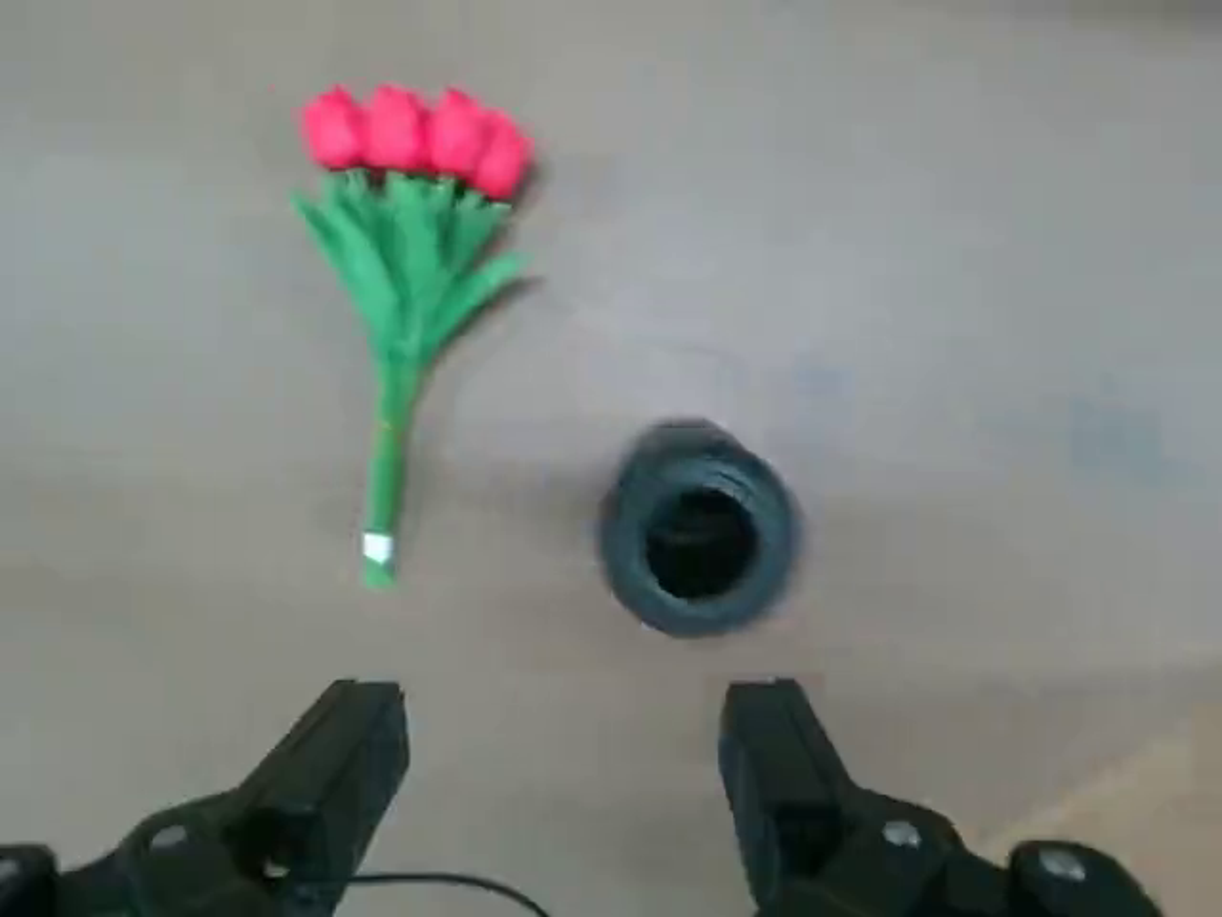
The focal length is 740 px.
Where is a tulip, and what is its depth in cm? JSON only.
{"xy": [333, 119], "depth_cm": 43.7}
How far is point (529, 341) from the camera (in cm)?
52.1
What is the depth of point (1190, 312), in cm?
49.3
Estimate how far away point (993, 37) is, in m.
0.48
